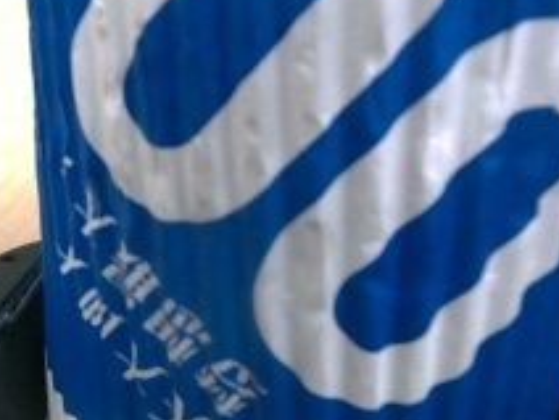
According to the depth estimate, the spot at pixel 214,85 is 5 cm from the camera.
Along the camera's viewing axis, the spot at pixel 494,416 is 6 cm out.
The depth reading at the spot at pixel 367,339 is 5 cm.
